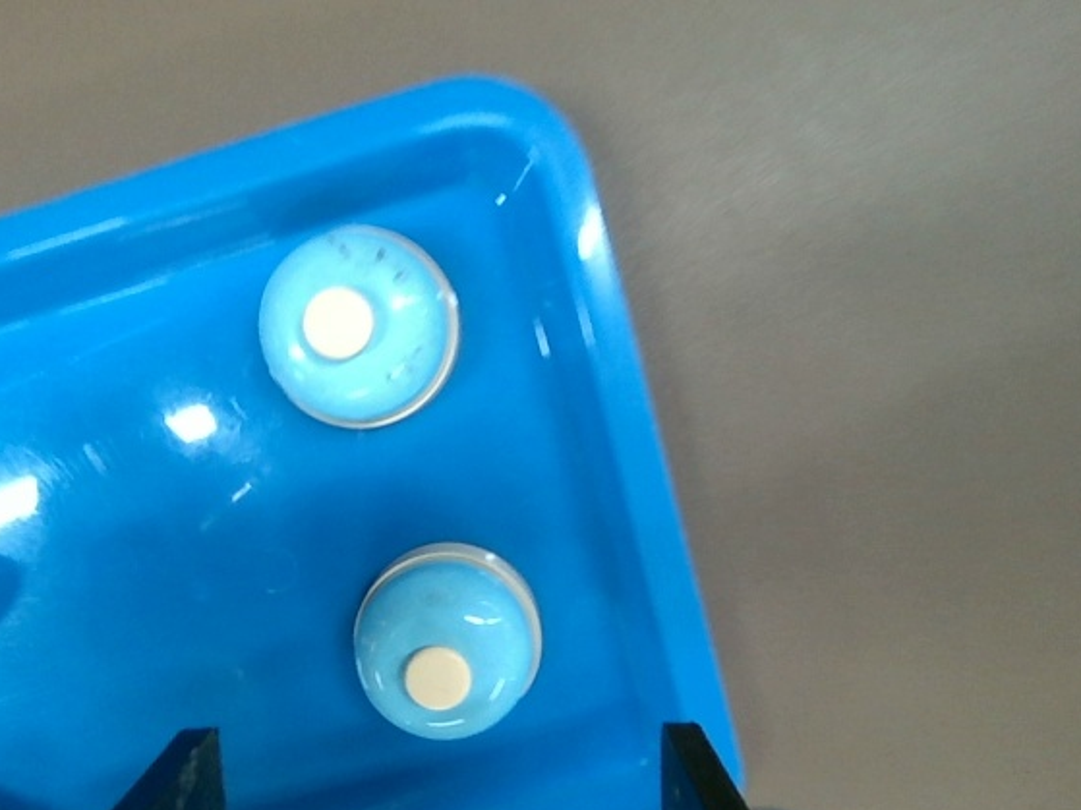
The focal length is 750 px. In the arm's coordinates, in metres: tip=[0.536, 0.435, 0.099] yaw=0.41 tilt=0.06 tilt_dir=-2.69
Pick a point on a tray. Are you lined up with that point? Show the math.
Tray: pixel (169, 580)
Going straight down, the gripper lands at: (464, 635)
Error right in the picture ~ -0.109 m
Error up in the picture ~ 0.007 m
Picture right, in the arm's axes = (cos(yaw), sin(yaw)) = (cos(0.41), sin(0.41)) = (0.917, 0.399)
Picture up, in the arm's axes = (-sin(yaw), cos(yaw)) = (-0.399, 0.917)
Move = error right * picture right + error up * picture up = -0.109 * (0.917, 0.399) + 0.007 * (-0.399, 0.917) = (-0.103, -0.037) m
Target = tip + move = (0.536, 0.435) + (-0.103, -0.037) = (0.433, 0.398) m
Distance to move = sqrt((-0.103)**2 + (-0.037)**2) = 0.109 m
Lined up (within 0.02 m)? 0.109 >= 0.02, so no
